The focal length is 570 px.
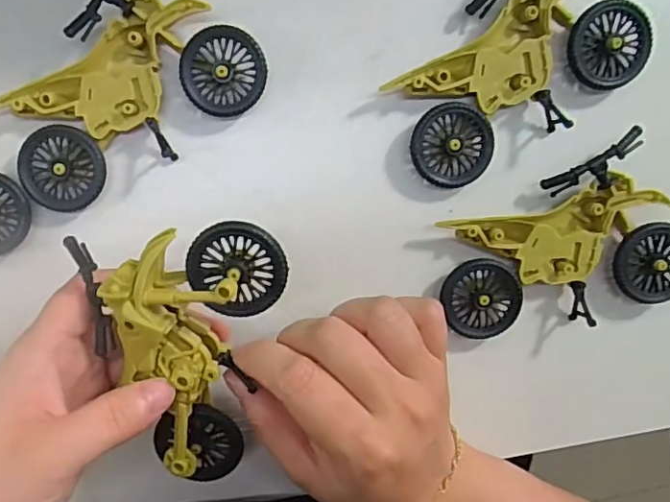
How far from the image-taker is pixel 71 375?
21.5 centimetres

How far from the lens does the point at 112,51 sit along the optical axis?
247mm

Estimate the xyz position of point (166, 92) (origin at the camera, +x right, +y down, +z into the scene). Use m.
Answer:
(-0.078, -0.073, 0.258)

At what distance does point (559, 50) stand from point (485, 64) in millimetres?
41

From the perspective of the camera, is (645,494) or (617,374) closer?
(617,374)

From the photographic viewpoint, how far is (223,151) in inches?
10.47

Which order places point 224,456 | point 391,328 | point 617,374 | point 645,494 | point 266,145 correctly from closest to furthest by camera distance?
point 391,328, point 224,456, point 266,145, point 617,374, point 645,494

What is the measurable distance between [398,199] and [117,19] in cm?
15.0

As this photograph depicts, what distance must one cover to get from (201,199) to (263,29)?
8.4cm

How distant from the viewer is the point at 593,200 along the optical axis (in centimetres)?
28.0

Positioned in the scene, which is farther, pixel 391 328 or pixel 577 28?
pixel 577 28

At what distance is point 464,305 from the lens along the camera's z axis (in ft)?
0.92

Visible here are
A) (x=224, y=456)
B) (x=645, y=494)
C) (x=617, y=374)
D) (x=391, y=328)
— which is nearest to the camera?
(x=391, y=328)

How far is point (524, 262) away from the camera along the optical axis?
0.28 metres

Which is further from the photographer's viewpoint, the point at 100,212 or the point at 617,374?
the point at 617,374

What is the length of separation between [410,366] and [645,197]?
0.15 metres

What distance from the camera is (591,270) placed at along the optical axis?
0.28 meters

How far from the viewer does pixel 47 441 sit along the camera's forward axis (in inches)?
7.30

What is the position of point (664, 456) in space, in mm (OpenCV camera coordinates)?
(653, 409, 1188)

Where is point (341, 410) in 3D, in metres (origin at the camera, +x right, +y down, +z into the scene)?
(0.002, 0.055, 0.199)

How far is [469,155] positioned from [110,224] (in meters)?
0.17

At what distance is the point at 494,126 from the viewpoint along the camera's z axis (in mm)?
278

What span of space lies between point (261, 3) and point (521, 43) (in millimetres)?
120
